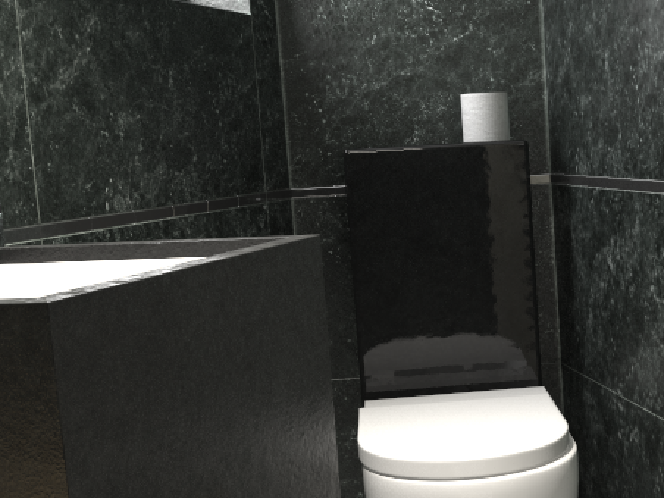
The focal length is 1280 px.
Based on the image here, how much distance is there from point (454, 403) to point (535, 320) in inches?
15.9

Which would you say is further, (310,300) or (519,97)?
(519,97)

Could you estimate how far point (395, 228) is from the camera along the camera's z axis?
3448mm

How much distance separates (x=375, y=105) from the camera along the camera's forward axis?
3.66 meters

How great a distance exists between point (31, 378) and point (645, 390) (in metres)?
1.89

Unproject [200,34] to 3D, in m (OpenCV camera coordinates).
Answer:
(-0.30, -0.51, 3.21)

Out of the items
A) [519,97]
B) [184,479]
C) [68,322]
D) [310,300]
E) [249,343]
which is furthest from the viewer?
[519,97]

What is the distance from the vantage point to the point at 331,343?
3.72 meters

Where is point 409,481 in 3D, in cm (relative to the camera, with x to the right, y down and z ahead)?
(16, 49, 269)

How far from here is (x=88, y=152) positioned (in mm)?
2714

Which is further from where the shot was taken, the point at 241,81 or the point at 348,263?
the point at 348,263

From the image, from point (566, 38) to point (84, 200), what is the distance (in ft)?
4.59

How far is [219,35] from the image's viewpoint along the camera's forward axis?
330cm

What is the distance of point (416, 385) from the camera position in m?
3.48

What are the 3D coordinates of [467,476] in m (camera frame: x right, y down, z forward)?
(0.28, 0.47, 2.64)

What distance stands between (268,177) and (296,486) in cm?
164

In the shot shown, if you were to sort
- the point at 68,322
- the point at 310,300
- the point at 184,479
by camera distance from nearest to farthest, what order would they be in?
the point at 68,322, the point at 184,479, the point at 310,300

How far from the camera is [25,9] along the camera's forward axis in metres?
2.53

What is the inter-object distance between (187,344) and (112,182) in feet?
3.78

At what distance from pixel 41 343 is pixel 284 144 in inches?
89.8

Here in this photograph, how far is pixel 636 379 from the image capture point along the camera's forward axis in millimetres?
3039

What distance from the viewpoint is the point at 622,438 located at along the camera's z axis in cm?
319

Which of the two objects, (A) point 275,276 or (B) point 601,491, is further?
(B) point 601,491
